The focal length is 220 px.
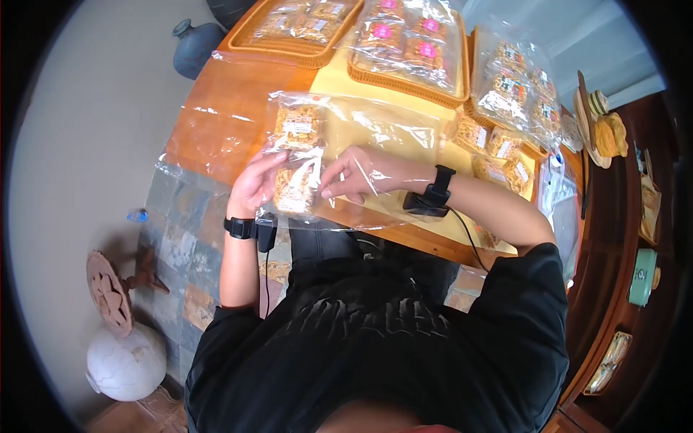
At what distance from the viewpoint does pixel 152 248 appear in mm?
1017

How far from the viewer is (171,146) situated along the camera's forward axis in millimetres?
370

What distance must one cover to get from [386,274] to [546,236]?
34.2 centimetres

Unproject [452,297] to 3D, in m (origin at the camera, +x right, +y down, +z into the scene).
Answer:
(0.596, 0.480, 1.123)

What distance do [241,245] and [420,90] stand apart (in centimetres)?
43.4

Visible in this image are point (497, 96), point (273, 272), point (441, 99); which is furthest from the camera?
point (273, 272)

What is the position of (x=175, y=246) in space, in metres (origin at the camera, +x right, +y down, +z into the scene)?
(-1.094, 0.202, 1.077)

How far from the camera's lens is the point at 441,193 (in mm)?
282

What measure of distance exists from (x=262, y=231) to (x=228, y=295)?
0.153 m

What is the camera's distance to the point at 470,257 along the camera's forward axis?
0.396 metres

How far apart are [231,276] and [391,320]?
0.951 ft

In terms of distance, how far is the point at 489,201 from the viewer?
26.6 centimetres

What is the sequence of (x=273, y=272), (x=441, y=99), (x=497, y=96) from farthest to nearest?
(x=273, y=272)
(x=441, y=99)
(x=497, y=96)

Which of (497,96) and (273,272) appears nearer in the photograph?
(497,96)

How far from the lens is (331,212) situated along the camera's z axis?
0.372 metres

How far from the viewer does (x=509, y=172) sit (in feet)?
1.234

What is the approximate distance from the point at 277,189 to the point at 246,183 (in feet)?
0.169

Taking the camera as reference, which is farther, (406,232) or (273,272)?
(273,272)

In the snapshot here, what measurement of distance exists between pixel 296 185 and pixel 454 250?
31.5 centimetres

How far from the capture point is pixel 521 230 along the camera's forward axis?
0.251m

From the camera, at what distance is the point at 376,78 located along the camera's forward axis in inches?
14.02

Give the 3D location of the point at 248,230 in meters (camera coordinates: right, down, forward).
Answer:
(-0.175, 0.029, 0.360)
